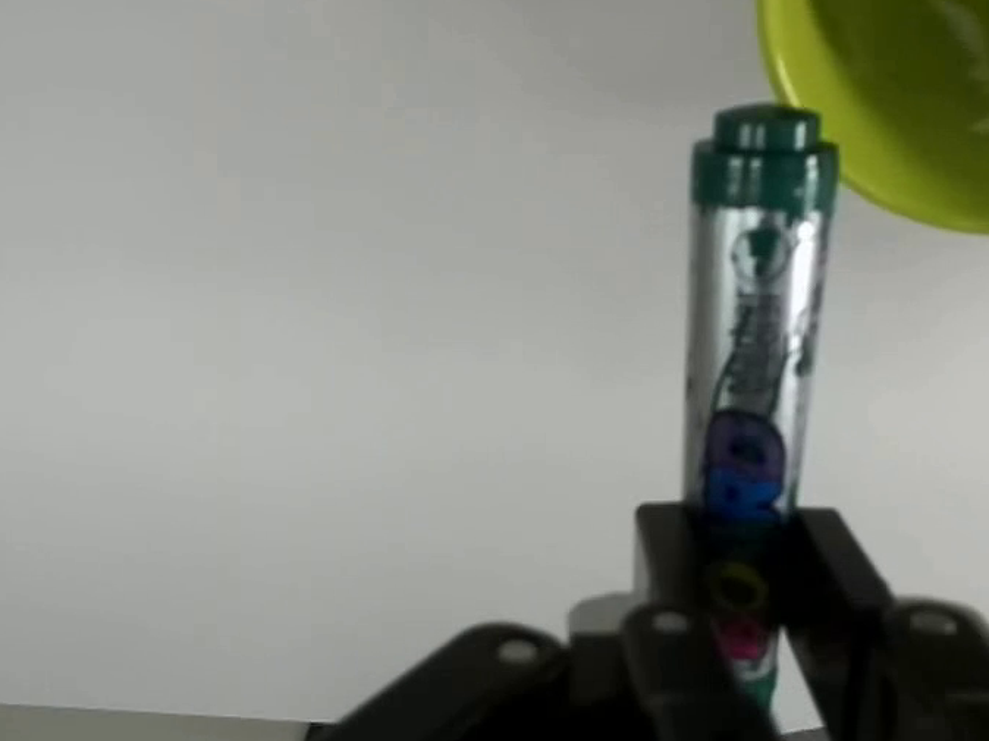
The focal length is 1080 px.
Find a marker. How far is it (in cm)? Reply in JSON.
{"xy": [763, 166], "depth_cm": 13.9}
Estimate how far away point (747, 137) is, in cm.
14.0
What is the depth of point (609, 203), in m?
0.312
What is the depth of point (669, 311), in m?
0.340
